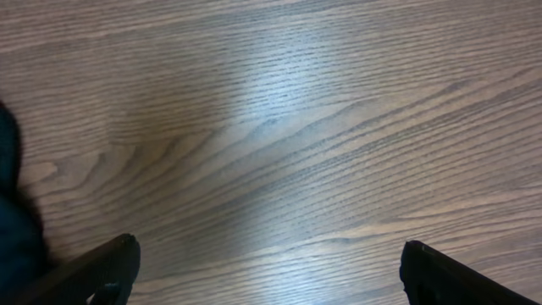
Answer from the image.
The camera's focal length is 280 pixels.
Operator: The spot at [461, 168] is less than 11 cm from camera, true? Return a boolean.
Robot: False
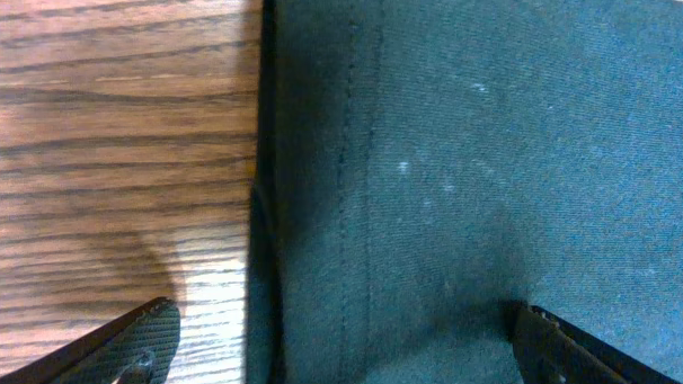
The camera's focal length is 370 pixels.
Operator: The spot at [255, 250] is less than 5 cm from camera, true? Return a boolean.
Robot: False
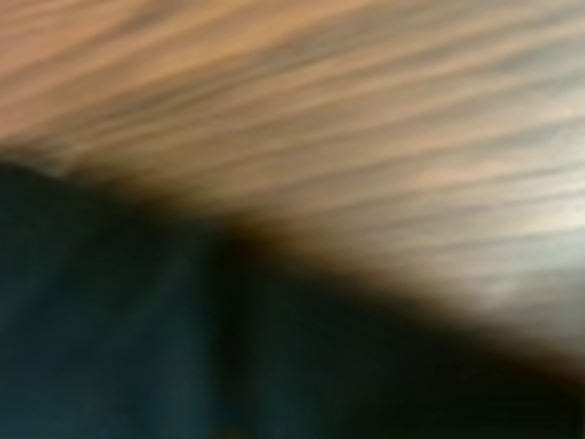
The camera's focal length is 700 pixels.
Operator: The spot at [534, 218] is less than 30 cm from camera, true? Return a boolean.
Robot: True
